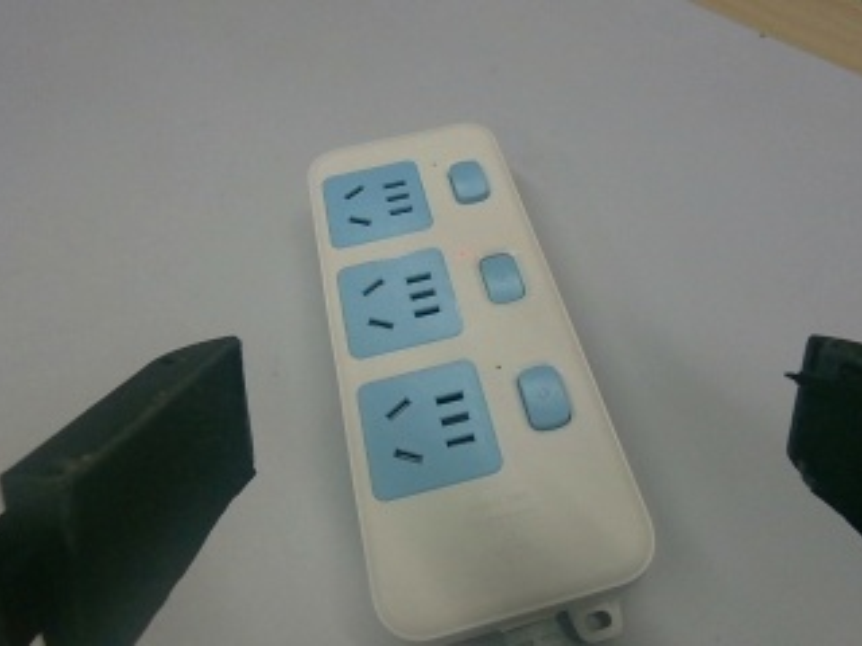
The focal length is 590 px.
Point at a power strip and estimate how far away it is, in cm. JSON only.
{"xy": [464, 391], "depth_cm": 16.2}
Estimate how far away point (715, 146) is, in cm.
25.0
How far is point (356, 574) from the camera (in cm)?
16.6
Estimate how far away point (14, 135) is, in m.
0.273
